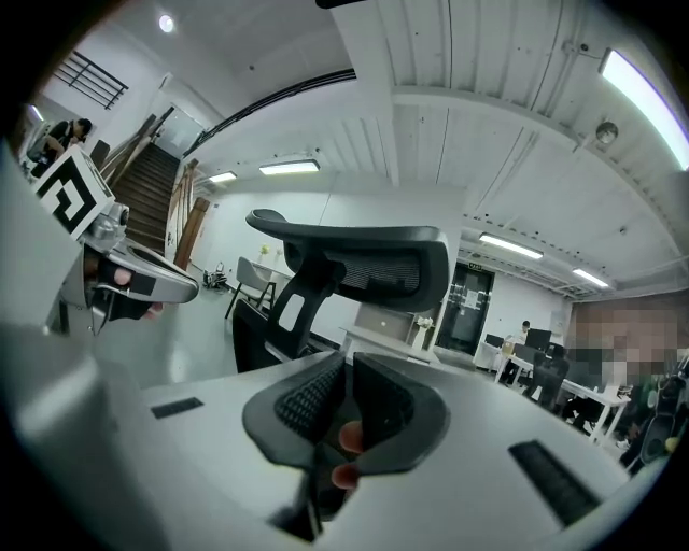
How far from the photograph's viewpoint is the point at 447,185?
191.0 centimetres

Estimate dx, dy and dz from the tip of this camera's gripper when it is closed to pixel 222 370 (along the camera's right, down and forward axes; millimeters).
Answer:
(-873, 625, 779)

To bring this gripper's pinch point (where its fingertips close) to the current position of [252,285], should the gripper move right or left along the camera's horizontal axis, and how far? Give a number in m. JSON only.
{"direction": "left", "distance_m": 0.990}

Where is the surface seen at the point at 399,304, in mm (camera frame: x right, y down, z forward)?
(81, 44, 239)

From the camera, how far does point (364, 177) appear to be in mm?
2330

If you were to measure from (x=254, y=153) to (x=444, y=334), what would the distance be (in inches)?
237.68

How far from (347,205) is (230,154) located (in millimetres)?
2751

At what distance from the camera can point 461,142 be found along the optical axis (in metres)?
1.250

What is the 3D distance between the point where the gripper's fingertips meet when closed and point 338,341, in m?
1.970

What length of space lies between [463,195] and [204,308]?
372.3cm

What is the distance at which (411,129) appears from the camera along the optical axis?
4.450 ft

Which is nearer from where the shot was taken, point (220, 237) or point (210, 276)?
point (210, 276)

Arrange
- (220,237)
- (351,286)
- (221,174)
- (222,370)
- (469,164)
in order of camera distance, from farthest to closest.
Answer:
(220,237) > (221,174) > (469,164) > (222,370) > (351,286)

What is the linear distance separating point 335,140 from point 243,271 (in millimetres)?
2043

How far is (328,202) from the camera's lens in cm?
241.5

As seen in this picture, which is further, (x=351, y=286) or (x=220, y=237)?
(x=220, y=237)

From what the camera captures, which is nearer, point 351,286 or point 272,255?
point 351,286

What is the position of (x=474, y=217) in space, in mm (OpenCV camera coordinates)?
(2202, -987, 2319)

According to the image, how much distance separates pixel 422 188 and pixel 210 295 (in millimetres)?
3611

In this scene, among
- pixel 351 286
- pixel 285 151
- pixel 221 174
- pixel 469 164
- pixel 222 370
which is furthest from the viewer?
pixel 221 174

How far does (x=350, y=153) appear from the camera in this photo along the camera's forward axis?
202.0 cm

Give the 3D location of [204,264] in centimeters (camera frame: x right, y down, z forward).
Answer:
(-354.2, -26.4, 327.5)

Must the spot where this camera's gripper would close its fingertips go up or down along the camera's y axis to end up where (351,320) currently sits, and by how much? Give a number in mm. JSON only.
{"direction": "down", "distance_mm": 497}

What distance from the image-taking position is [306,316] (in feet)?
0.607

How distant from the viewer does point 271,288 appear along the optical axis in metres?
1.770

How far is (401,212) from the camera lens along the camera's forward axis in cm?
203.0

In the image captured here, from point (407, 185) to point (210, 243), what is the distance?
4497mm
